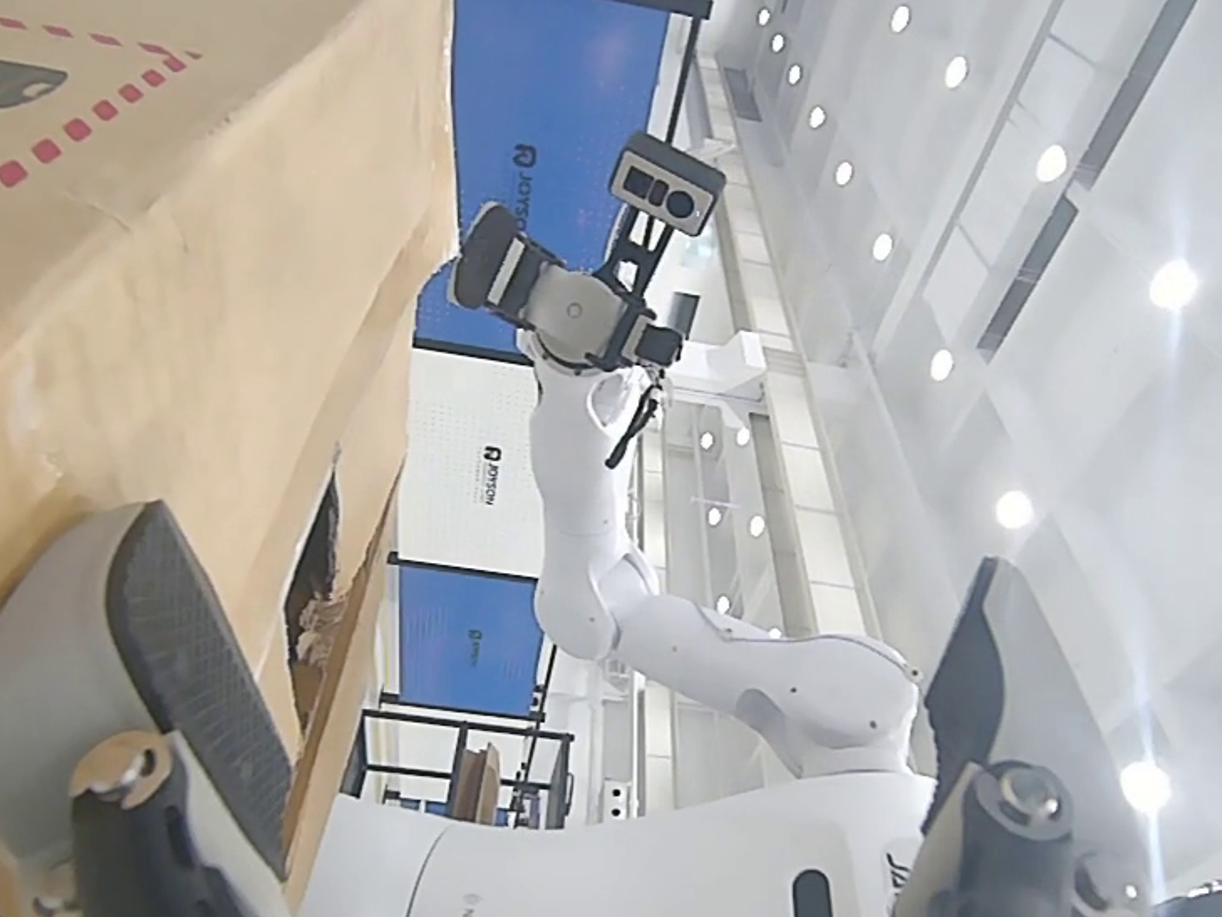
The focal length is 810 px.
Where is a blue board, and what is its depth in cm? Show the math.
Pixel: (473, 644)
Endpoints: (402, 633), (540, 650)
Span in pixels = sqrt((540 - 402)**2 + (650 - 633)**2) = 139 px
Real span ~ 77.5 cm
Depth = focal length * real span / span in pixels = 810 * 77.5 / 139 = 451.6 cm
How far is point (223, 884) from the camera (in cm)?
7.7
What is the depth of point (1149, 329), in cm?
450.0
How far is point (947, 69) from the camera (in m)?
5.70
